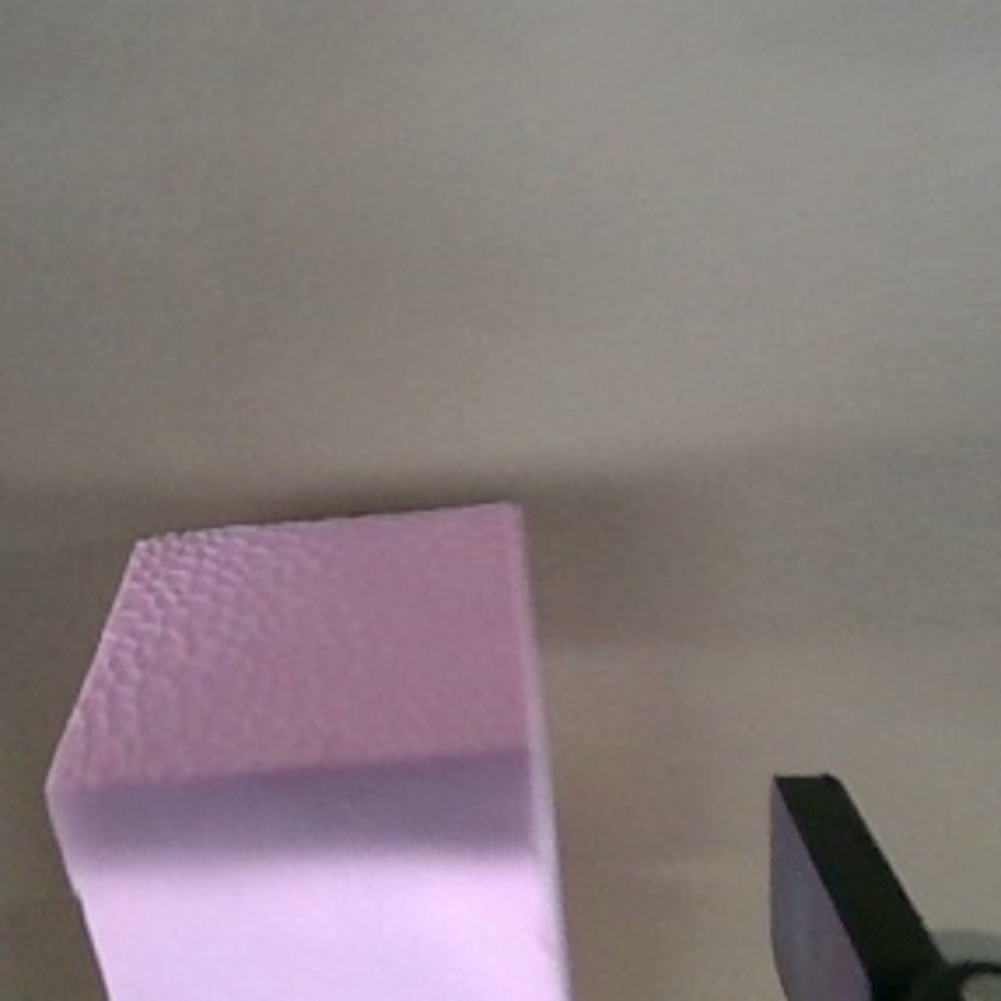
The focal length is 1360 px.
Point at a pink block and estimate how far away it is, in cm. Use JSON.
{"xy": [299, 789], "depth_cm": 15.3}
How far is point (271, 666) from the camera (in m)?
0.17
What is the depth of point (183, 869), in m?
0.15
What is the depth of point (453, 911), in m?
0.16
